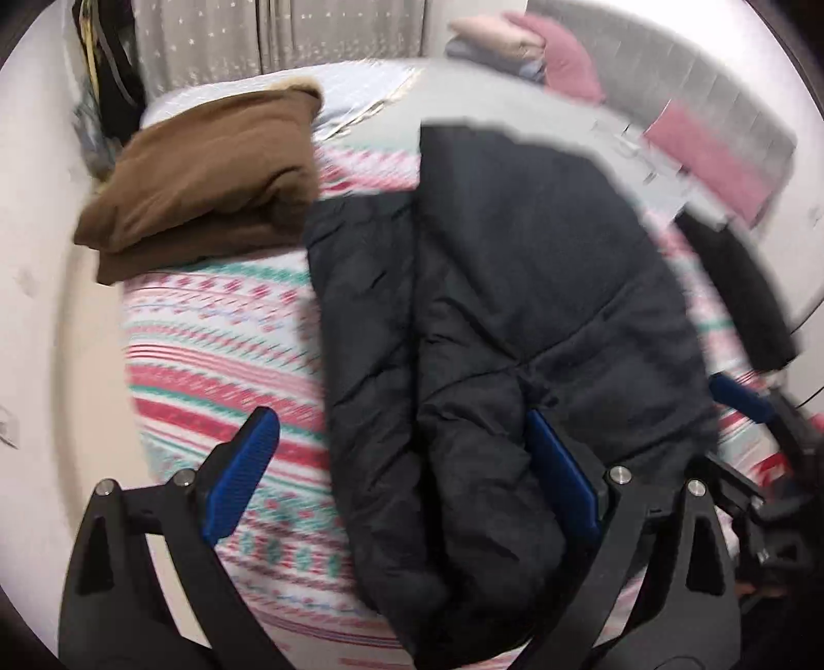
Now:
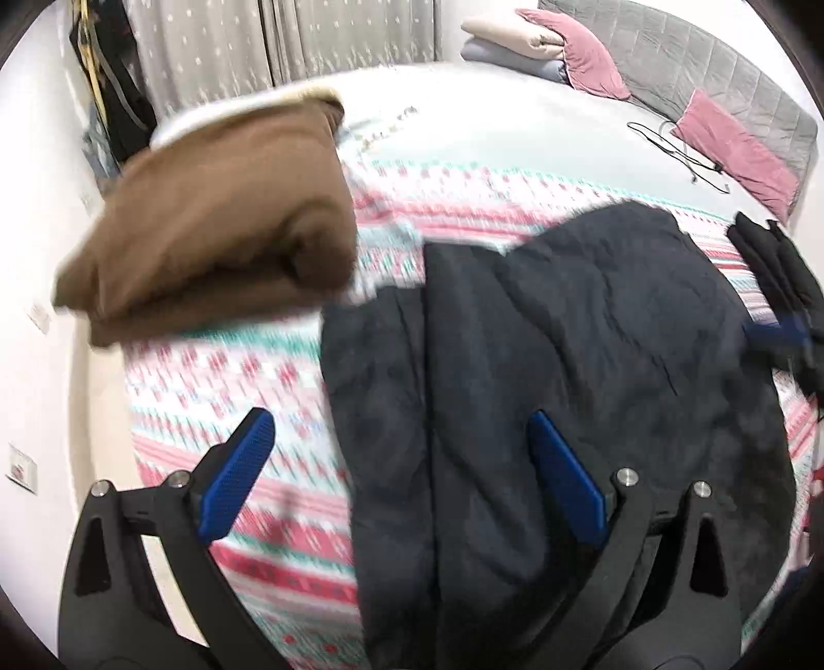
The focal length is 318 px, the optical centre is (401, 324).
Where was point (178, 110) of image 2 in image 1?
[168, 89]
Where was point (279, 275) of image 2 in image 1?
[259, 222]
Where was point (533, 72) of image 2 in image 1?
[513, 71]
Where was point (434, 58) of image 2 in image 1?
[419, 53]
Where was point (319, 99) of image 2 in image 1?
[302, 89]
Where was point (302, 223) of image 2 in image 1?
[279, 183]
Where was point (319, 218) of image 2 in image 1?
[293, 180]
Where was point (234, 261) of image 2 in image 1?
[226, 209]
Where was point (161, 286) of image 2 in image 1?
[167, 226]
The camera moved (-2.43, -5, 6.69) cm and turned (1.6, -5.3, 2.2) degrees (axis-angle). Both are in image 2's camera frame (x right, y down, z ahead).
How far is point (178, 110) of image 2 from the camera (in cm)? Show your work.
Match in image 1: (168, 89)
Lens distortion: too large to triangulate
Estimated depth ~ 119.7 cm
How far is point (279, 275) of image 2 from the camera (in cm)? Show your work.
Match in image 1: (259, 222)
Lens distortion: too large to triangulate
Estimated depth ~ 22.9 cm
